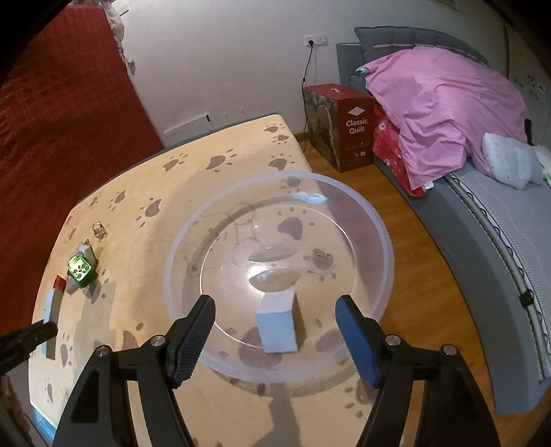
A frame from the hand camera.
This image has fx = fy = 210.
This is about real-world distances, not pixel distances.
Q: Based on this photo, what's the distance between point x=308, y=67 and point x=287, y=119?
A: 48.7 cm or so.
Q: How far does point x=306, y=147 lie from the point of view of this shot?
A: That's 162.1 cm.
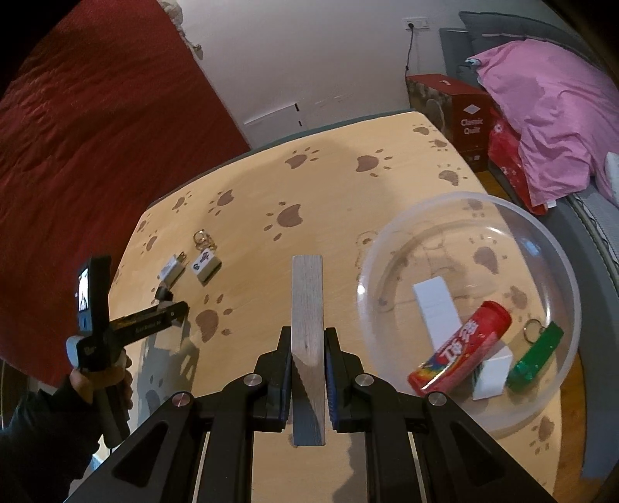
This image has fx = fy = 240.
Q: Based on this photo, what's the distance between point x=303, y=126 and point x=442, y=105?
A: 96.3 cm or so.
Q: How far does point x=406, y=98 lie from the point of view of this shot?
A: That's 120.2 cm.
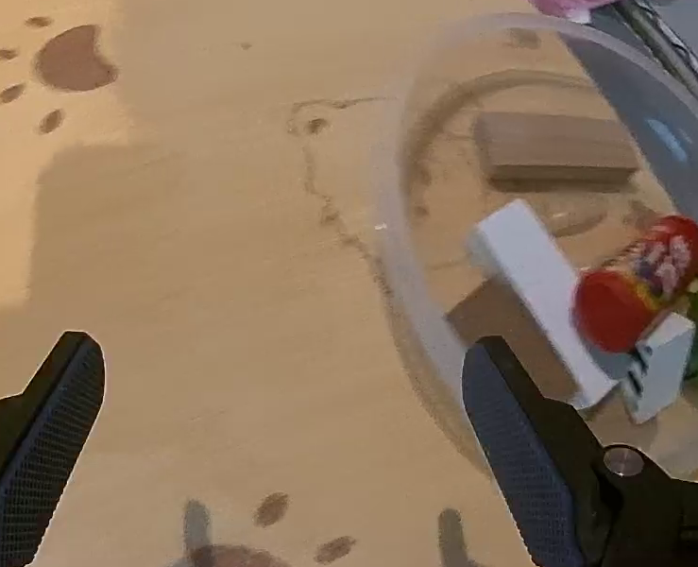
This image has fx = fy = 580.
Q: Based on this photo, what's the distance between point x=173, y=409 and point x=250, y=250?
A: 6.8 cm or so.
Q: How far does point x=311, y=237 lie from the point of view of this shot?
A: That's 23.1 cm.
